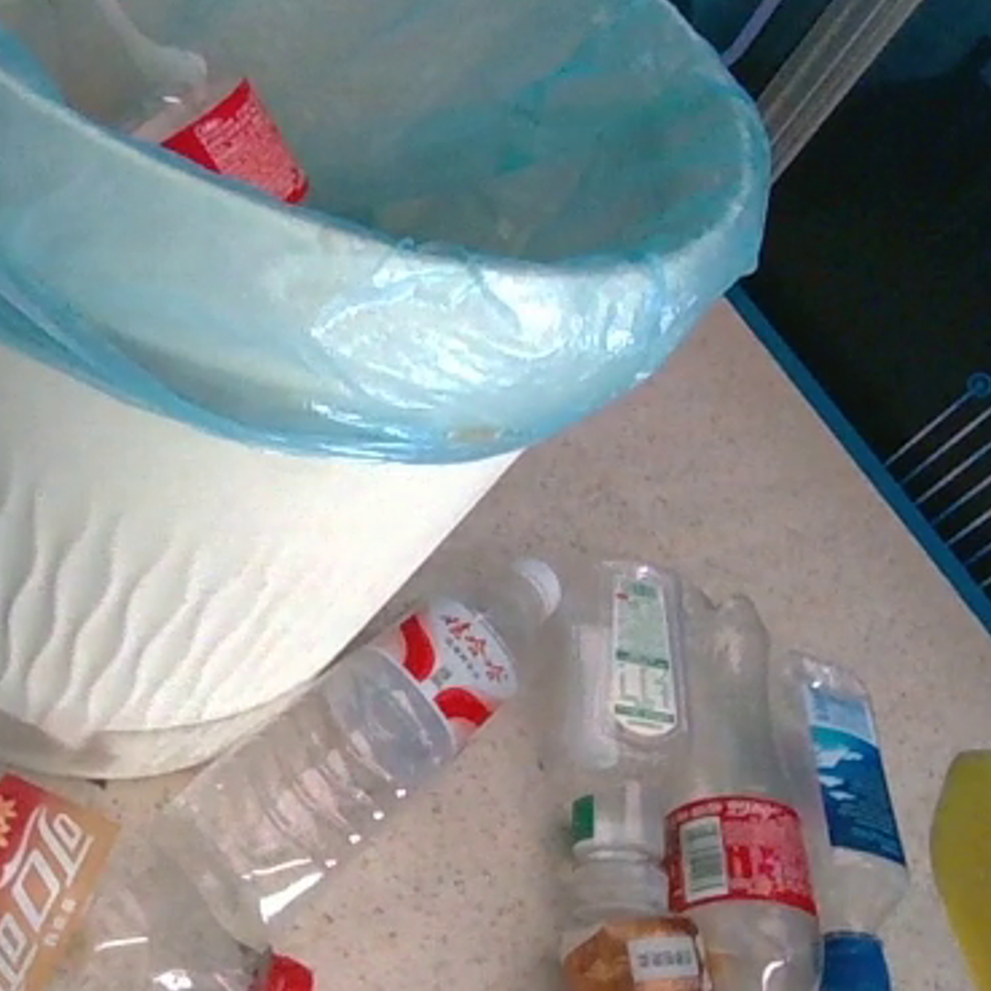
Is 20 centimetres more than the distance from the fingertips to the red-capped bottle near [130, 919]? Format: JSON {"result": false}
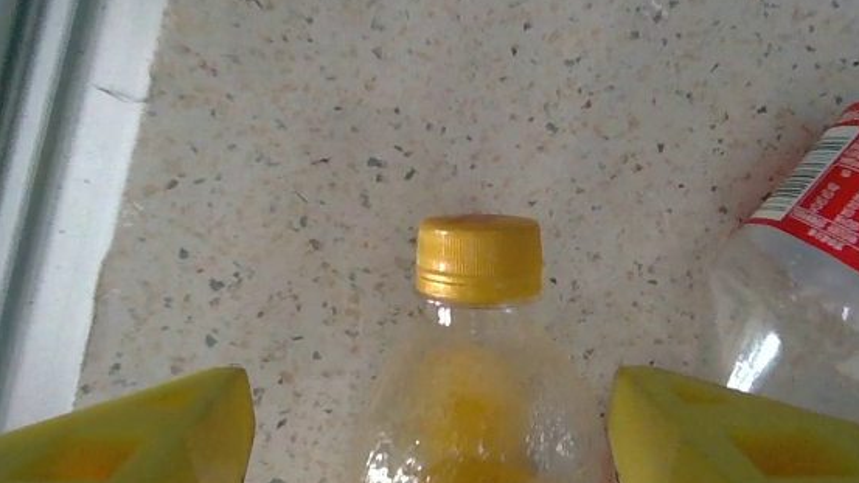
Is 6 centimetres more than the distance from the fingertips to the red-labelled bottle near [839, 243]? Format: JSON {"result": false}
